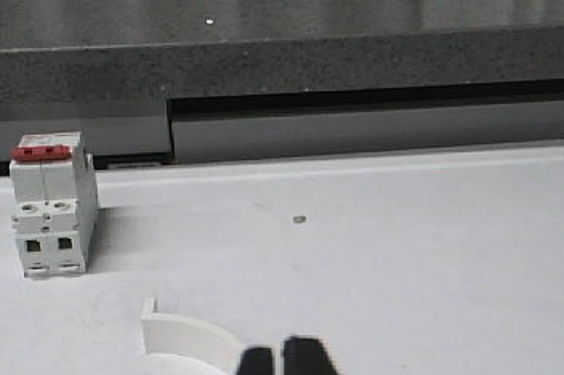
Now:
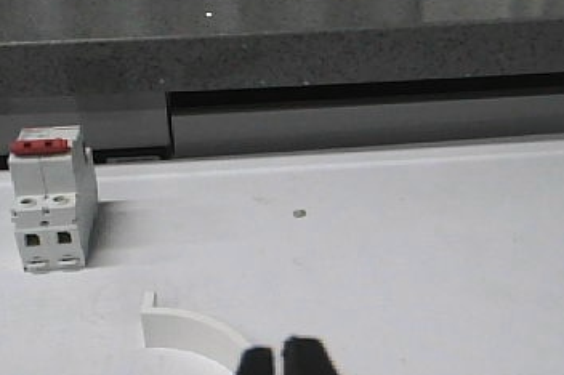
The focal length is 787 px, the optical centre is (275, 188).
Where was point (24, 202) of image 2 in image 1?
[25, 208]
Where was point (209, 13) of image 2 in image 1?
[209, 20]
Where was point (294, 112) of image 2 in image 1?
[294, 119]
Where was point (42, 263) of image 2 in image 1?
[43, 269]
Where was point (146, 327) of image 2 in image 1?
[146, 333]
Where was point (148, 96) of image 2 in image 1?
[148, 103]
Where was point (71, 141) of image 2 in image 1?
[72, 148]
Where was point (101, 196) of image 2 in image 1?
[102, 202]
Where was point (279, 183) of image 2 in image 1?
[279, 189]
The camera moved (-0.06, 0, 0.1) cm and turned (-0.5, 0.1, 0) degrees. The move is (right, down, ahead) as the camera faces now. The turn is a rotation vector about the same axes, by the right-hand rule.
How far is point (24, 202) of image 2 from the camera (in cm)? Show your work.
In image 1: (25, 208)
Lens distortion: small
Without the rotation = (25, 208) rotated by (0.5, -0.1, 0) degrees = (24, 201)
Parallax in y = 201 - 202 = -1 px, too small to triangulate
Depth ≈ 44.5 cm
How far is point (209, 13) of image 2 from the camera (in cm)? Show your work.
In image 1: (209, 20)
Lens distortion: small
Without the rotation = (209, 20) rotated by (0.5, -0.1, 0) degrees = (207, 13)
Parallax in x = 207 - 209 = -2 px, too small to triangulate
Depth ≈ 57.2 cm
